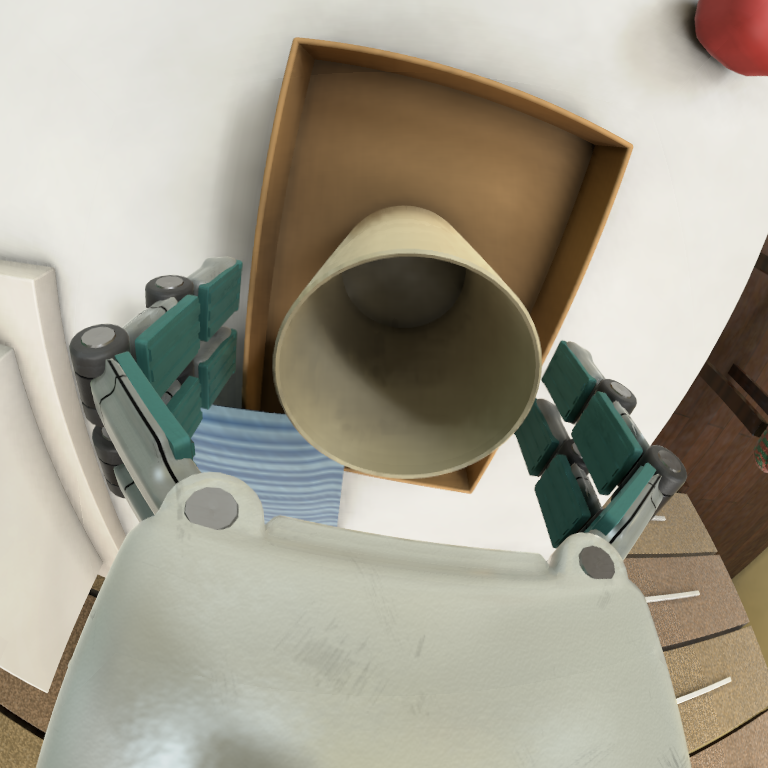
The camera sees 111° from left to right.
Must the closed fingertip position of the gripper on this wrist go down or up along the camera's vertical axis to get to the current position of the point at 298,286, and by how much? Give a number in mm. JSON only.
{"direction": "up", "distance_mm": 41}

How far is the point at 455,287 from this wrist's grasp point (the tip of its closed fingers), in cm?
7.0

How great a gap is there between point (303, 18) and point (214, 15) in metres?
0.05

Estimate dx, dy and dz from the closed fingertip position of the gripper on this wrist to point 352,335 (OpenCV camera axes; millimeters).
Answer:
(-18, -11, 35)

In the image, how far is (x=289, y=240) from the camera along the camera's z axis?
194 millimetres

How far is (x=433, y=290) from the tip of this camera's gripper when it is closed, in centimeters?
6.5

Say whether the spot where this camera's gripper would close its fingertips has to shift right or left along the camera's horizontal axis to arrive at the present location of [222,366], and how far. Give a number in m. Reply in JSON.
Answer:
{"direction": "left", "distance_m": 0.062}

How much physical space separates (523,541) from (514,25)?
0.39m

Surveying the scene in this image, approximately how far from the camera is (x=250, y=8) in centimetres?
12.5

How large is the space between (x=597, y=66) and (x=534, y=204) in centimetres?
8.8

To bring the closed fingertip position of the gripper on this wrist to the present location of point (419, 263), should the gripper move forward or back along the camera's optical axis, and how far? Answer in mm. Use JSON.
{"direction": "forward", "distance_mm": 42}

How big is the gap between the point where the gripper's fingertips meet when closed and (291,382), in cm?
4.4

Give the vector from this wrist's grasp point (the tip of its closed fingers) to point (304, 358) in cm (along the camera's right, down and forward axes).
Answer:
(-3.1, 0.3, -1.5)

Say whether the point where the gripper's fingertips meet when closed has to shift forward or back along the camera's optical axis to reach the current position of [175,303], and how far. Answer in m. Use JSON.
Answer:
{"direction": "back", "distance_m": 0.055}

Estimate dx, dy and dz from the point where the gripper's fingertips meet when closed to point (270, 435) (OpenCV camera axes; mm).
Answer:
(-59, 36, 37)

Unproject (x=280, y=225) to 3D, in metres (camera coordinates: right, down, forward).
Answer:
(-0.053, -0.082, 0.189)

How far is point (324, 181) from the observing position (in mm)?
177

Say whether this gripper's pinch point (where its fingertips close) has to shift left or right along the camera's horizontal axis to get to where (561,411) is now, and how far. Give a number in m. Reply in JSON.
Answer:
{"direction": "right", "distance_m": 0.060}

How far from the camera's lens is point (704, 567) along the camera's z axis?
0.94 metres

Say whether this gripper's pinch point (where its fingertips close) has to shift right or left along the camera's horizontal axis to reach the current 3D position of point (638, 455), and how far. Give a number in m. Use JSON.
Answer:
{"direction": "right", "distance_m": 0.066}
